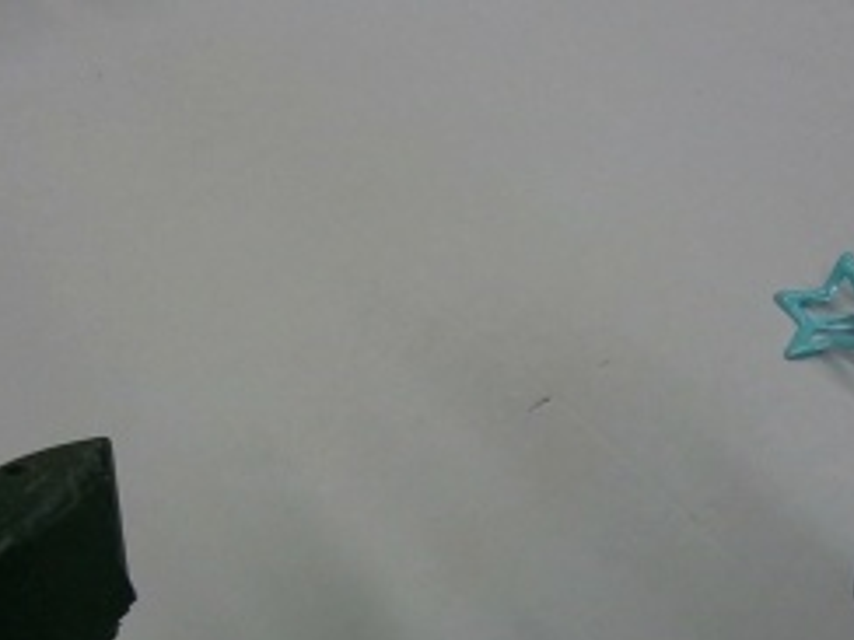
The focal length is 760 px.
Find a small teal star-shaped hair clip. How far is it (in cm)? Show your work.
Pixel: (852, 330)
Opposite edges: (842, 257), (851, 347)
Size in pixels = √((851 - 842)² + (347 - 257)²) = 90 px
True size ≈ 2.2 cm
Distance = focal length · true size / size in pixels = 760 · 2.2 / 90 = 18.6 cm
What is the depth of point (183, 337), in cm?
20.0
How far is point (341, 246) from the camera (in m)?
0.211
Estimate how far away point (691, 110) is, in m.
0.224
